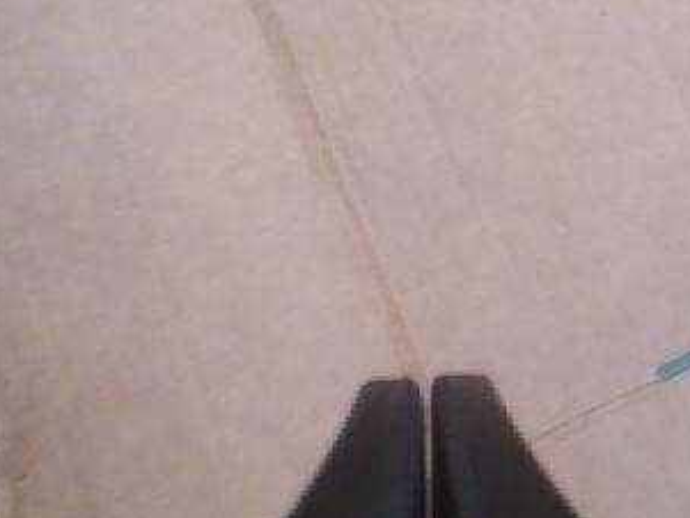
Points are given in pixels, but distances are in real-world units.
Distance from the spot at pixel (102,338) to the spot at pixel (464,90)? 10 cm
Find out if the spot at pixel (377,76) is farther than 20 cm from the camera
Answer yes or no. Yes
Estimate the real-world distance between the spot at pixel (377,76) and the spot at pixel (175,253). 7 cm
How far is the spot at pixel (102,338) from me, looking through this camera? 26 cm
